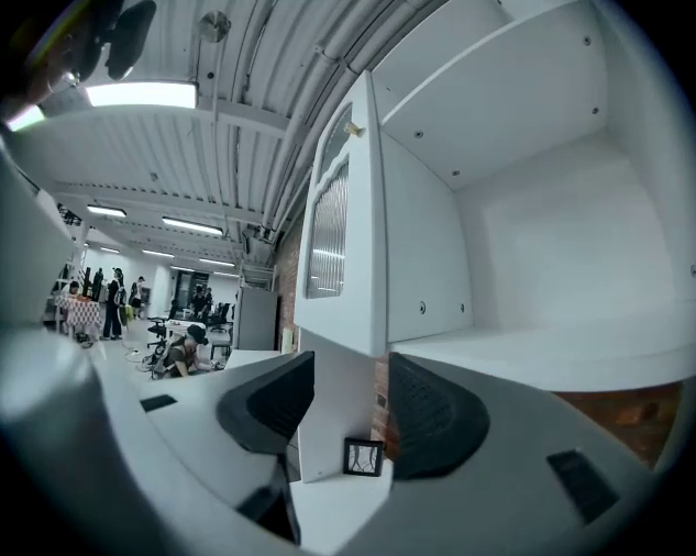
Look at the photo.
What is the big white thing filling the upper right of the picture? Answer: It is an open white cabinet with an empty interior.
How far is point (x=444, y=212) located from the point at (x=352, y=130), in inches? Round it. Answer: 8
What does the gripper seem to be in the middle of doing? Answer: Possibly opening or closing a cabinet door.
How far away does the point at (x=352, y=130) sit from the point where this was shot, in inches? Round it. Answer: 8
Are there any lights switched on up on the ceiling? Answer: Yes, several long, bright lights are on overhead.
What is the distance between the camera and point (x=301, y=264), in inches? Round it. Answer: 15
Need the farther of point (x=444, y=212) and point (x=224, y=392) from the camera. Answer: point (x=444, y=212)
